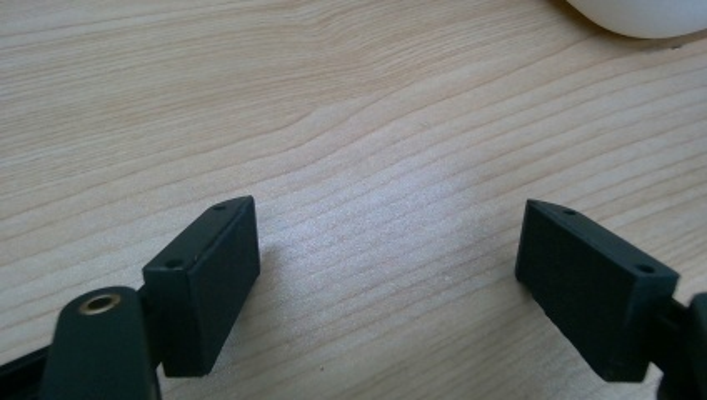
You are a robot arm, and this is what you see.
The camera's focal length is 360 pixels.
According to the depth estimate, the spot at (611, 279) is 6.6 centimeters from the camera.
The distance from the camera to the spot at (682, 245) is 11.8 centimeters.
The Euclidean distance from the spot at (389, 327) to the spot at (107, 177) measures 10.9 centimeters.
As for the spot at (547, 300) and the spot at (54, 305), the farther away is the spot at (54, 305).
